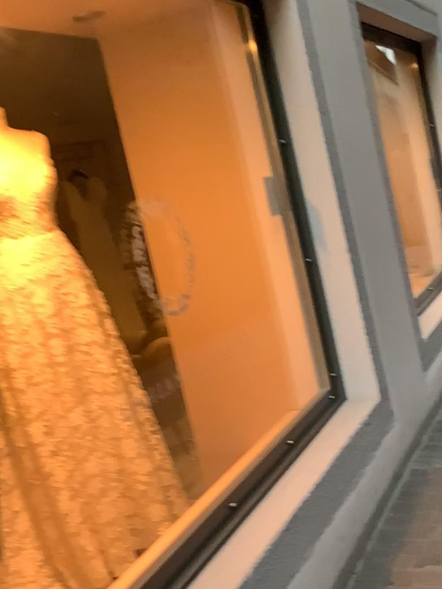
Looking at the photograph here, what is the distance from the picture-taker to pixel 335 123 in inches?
142

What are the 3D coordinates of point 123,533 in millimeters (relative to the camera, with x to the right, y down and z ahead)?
(-347, 855, 3231)

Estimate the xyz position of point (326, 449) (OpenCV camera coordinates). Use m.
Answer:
(0.36, 0.53, 3.05)

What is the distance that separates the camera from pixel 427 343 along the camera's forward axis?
452 cm

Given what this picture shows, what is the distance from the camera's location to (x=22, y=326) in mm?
3207

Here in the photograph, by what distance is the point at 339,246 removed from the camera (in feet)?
11.6

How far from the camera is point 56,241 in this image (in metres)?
3.26

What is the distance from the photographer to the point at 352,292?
141 inches

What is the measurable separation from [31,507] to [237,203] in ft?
4.62

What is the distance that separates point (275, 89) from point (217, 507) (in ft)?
5.53

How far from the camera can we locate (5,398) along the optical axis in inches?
128

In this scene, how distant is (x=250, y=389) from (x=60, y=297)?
36.8 inches

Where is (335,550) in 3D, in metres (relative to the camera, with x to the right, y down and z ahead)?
(0.36, 0.81, 2.81)

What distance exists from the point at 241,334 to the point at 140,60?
46.7 inches

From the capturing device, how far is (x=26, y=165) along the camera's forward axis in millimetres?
3238

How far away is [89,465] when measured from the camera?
127 inches
